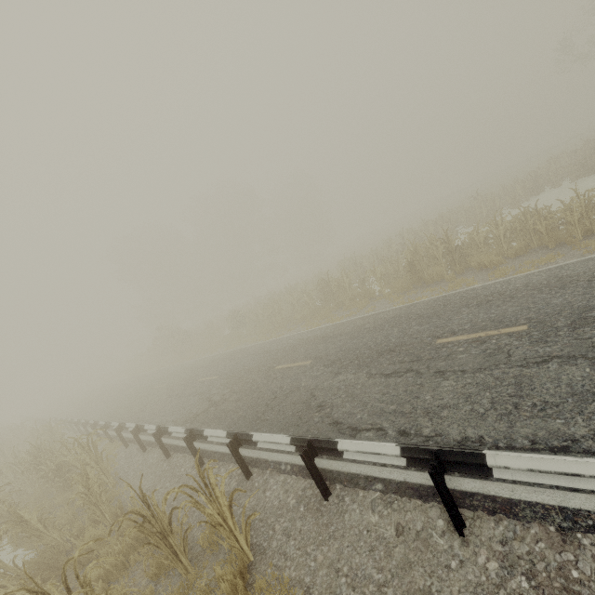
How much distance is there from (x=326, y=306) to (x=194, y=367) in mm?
9059

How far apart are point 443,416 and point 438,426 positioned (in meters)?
0.23

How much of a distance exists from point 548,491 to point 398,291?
10.5 meters

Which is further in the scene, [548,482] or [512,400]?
[512,400]

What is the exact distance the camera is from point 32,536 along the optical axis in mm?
6414

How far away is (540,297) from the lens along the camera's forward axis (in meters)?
6.71

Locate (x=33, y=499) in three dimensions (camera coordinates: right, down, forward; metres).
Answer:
(-8.63, 6.60, 9.70)

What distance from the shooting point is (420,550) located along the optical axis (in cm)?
337

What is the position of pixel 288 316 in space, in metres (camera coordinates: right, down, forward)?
(-0.59, 1.28, 19.95)

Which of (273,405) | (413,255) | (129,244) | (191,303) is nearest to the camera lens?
(273,405)

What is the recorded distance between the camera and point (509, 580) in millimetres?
2787

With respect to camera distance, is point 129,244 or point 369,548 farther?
point 129,244

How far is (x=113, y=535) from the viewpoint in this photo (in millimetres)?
6500

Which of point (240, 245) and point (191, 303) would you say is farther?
point (191, 303)

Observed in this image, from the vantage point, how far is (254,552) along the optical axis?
4.39 m

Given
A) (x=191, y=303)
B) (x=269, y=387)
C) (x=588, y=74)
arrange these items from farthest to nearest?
(x=588, y=74), (x=191, y=303), (x=269, y=387)

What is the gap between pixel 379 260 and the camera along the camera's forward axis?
20453mm

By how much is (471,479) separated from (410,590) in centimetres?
140

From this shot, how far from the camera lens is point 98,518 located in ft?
22.2
